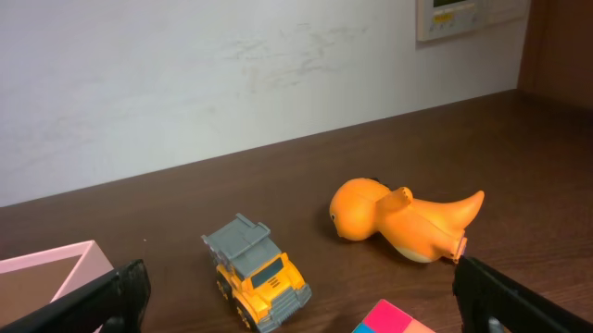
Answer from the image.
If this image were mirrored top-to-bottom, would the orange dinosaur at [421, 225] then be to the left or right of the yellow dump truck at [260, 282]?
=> Right.
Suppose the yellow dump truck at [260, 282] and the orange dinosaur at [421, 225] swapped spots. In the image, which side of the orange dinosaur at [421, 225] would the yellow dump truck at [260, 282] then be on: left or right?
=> Right.
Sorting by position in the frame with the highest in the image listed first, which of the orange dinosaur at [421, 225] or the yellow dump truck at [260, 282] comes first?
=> The orange dinosaur.
